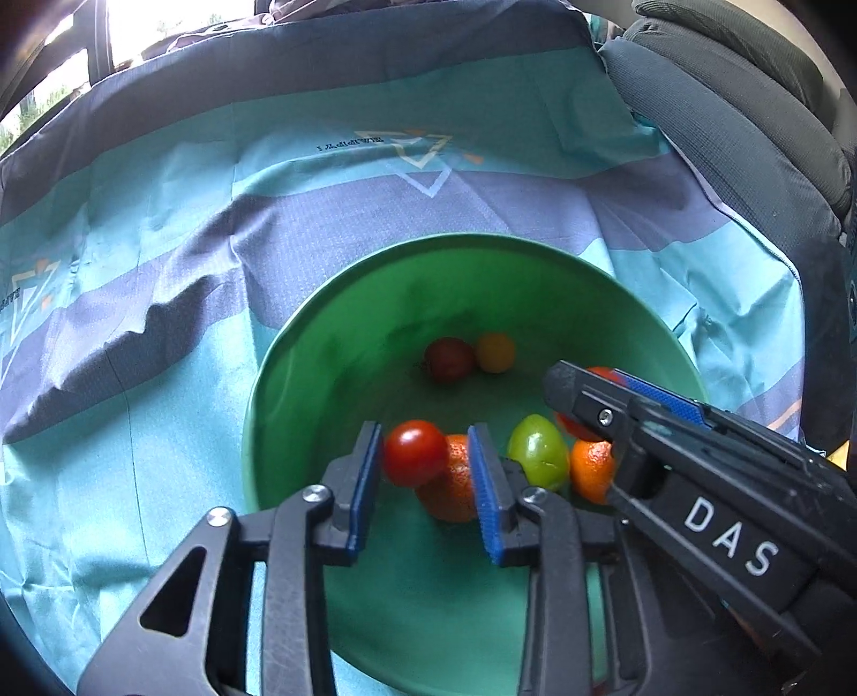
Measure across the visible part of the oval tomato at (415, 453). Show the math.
Actual size ≈ 2.5 cm
Edge pixels: (414, 487), (418, 420)
Size in pixels = √((418 − 414)² + (487 − 420)²) = 67 px
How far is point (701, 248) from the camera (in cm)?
33.9
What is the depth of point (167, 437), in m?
0.153
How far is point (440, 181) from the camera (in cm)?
32.1
